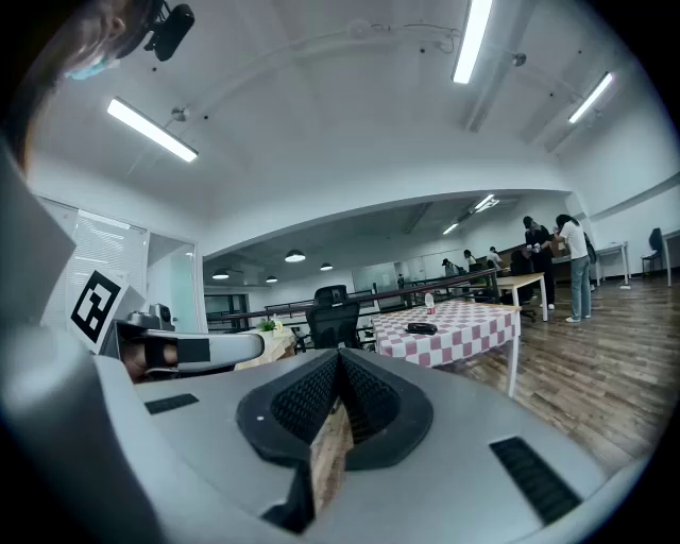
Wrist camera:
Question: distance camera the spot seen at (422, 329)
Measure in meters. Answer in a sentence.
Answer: It's roughly 0.87 m from the lens.

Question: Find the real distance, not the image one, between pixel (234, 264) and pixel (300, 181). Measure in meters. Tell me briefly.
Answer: Straight line: 4.49 m.

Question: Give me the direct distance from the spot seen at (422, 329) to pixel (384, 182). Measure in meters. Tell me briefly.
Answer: Estimated: 1.97 m.

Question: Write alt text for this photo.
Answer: Fisheye view from a gripper of a room with a checkered-cloth table, an office chair and people in the background.

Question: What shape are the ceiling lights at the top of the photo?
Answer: They are long, narrow rectangular strips.

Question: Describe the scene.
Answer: A gripper with dark textured jaws points into a bright room with white walls and a wood-look floor. Ahead are a black office chair and a table with a checkered cloth holding a dark object. Several people stand around desks on the right, and there is a large reflective or glass panel behind.

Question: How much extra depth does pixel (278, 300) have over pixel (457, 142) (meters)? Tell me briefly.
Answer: Around 4.34 m deeper.

